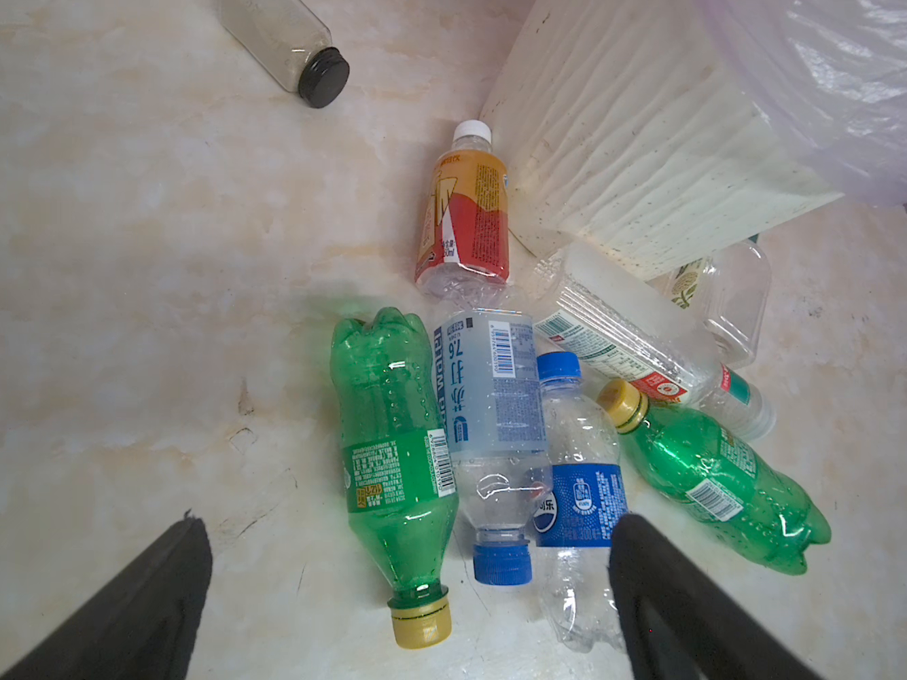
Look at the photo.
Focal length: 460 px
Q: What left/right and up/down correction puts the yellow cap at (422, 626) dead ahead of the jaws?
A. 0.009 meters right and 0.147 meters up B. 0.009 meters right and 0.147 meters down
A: B
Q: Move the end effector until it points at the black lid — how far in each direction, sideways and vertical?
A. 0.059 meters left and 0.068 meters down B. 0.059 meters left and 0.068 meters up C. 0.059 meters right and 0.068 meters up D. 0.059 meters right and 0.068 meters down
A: B
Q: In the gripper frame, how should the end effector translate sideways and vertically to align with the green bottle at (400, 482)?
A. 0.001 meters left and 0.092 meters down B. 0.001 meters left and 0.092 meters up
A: A
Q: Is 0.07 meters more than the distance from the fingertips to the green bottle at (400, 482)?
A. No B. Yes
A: A
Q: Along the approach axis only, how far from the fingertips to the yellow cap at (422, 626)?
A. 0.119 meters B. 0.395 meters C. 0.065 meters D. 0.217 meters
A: C
